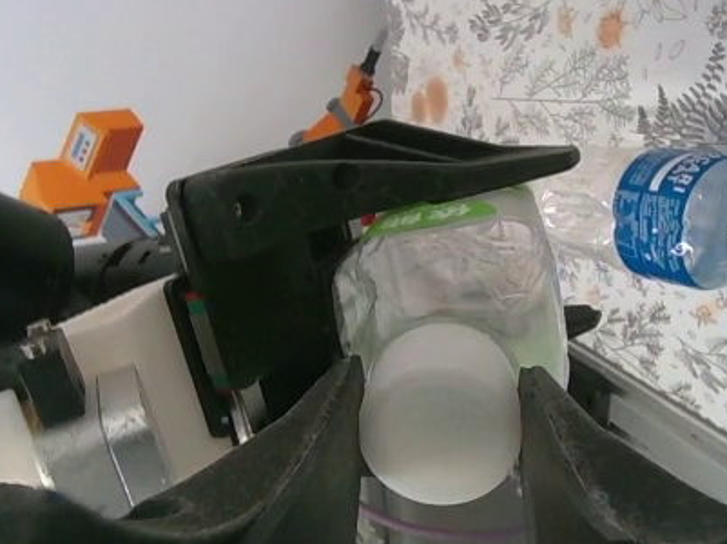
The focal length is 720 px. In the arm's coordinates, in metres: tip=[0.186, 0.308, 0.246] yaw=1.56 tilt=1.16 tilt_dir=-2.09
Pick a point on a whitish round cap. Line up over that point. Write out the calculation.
Whitish round cap: at (441, 410)
Going straight down, the gripper lands: right of the image
Offset right in the image ≈ 0.011 m, after correcting for the viewing angle (in raw pixels, the point is left of the landing spot)
Offset up in the image ≈ -0.001 m
Image right, in the arm's axes = (cos(yaw), sin(yaw)) = (cos(1.56), sin(1.56)) = (0.011, 1.000)
Image up, in the arm's axes = (-sin(yaw), cos(yaw)) = (-1.000, 0.011)
Move = offset right · image right + offset up · image up = 0.011 · (0.011, 1.000) + (-0.001) · (-1.000, 0.011) = (0.001, 0.011) m
Goal = tip + move = (0.186, 0.308) + (0.001, 0.011) = (0.187, 0.319) m
Length of the move = √(0.001² + 0.011²) = 0.011 m
Already lined up (within 0.02 m)? 0.011 < 0.02, so yes
